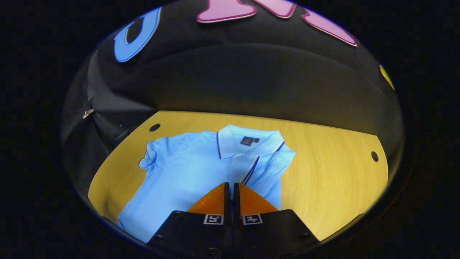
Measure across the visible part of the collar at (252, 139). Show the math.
True size ≈ 17.1 cm
Edge pixels: (217, 142), (282, 137)
Apparent size = √((282 − 217)² + (142 − 137)²) = 65 px
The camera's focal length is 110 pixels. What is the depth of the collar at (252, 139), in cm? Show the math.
Depth = focal length × true size ÷ apparent size = 110 × 17.1 ÷ 65 = 28.9 cm
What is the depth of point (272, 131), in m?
0.304
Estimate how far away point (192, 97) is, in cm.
36.0
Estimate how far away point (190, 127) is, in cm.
35.8
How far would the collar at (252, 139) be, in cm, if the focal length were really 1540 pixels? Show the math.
Depth = focal length × true size ÷ apparent size = 1540 × 17.1 ÷ 65 = 405.1 cm
